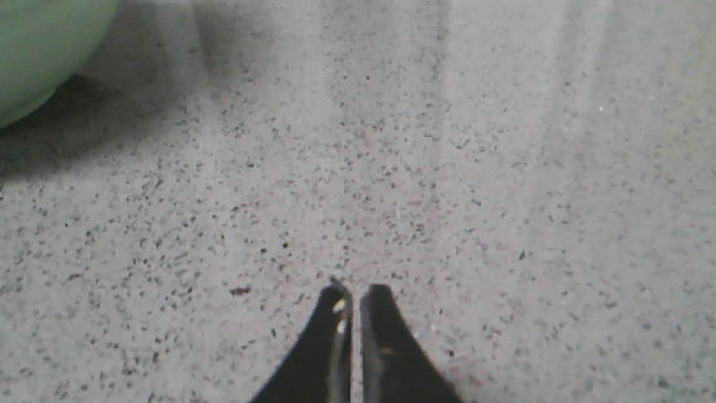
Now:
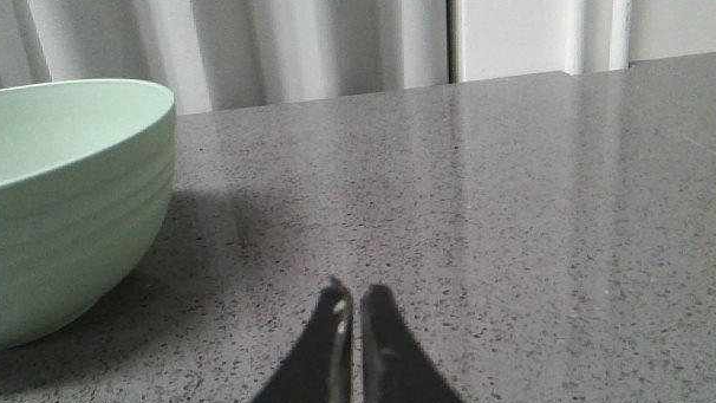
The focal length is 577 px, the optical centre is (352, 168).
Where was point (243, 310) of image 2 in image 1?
[208, 116]
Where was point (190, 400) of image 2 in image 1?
[149, 199]
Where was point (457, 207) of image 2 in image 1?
[446, 25]
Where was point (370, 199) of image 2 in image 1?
[350, 12]
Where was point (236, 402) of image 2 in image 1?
[200, 202]
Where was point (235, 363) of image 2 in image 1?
[199, 166]
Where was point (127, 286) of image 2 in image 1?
[77, 89]
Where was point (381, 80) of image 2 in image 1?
out of view
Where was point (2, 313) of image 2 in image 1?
out of view
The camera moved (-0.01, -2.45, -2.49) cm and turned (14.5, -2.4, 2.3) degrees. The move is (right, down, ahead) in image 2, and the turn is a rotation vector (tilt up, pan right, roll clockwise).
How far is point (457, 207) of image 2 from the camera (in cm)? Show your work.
Same point in image 1: (446, 25)
Lens distortion: small
Corrected for the turn = (446, 25) rotated by (-14.5, 2.4, -2.3) degrees = (465, 169)
Parallax in y = 169 - 207 = -38 px
Pixels from centre = 169 - 168 = 1 px
Depth = (focal length * move down - pixels from centre * move ahead) / parallax = (577 * (-2.45) - 1 * (-2.49)) / (-38) = (-1413.65 - (-2.49)) / (-38) = -1411.16 / (-38) = 37.1 cm
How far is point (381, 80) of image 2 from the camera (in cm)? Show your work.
Same point in image 1: out of view, so can't triangulate
Depth ~ 68.5 cm
